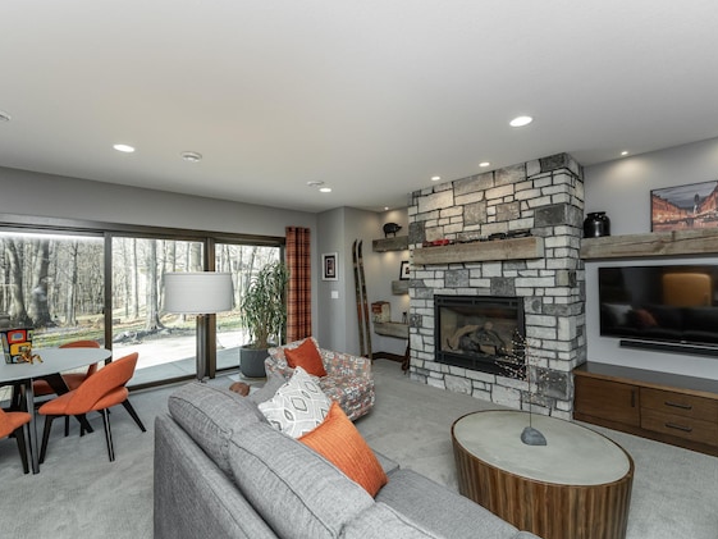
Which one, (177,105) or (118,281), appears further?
(118,281)

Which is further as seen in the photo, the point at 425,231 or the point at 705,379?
the point at 425,231

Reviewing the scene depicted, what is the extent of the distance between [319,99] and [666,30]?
1739 millimetres

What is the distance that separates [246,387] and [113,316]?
2601 mm

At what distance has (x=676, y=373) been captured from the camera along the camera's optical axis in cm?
321

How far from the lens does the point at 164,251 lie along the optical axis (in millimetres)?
4353

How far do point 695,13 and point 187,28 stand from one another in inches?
87.4

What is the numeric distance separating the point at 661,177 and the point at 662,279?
0.94 m

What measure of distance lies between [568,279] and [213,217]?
13.8ft

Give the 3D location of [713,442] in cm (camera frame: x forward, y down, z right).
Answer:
(267, 126, 258)

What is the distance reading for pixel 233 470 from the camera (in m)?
1.09

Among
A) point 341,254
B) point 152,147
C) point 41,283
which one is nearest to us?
point 152,147

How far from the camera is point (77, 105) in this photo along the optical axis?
2160 mm

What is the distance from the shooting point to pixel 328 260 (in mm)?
5535

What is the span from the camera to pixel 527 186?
3.56 meters

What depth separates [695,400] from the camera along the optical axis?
2.75m

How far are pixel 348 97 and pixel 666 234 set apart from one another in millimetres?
2925

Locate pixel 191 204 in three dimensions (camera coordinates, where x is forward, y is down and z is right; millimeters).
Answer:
(4498, -849, -2195)

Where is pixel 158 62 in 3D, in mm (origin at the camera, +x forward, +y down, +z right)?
(1759, -1059, -1031)

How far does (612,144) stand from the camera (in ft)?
10.2

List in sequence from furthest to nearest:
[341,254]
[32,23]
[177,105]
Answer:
[341,254] → [177,105] → [32,23]

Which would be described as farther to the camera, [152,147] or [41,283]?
[41,283]

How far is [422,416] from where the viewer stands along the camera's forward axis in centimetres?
335
